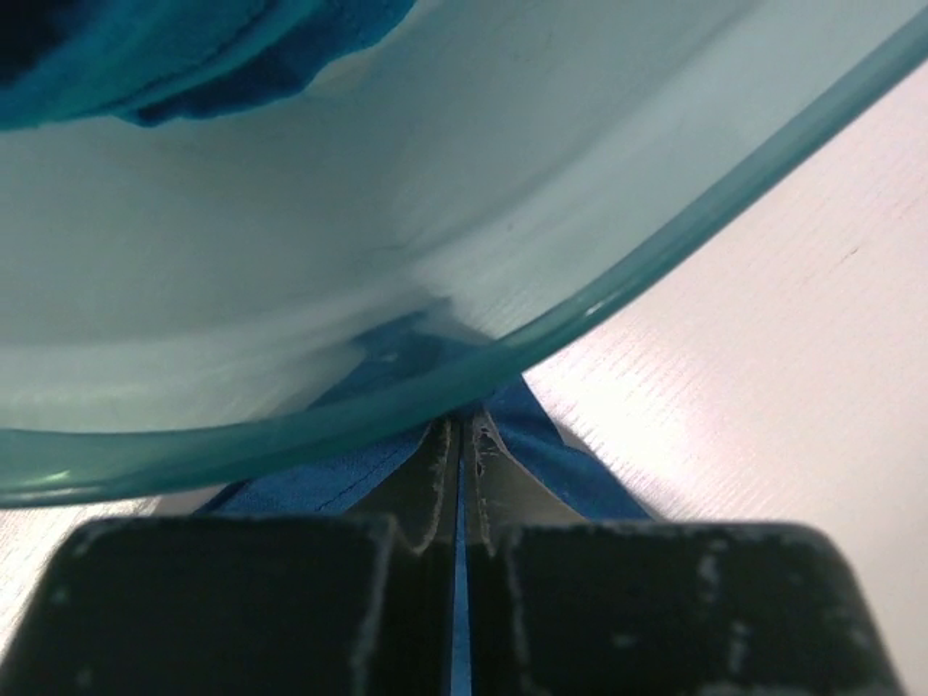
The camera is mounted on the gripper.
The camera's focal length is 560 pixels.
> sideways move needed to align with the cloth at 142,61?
1.2 inches left
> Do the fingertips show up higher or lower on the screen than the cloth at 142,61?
lower
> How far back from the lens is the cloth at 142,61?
around 2.2 inches
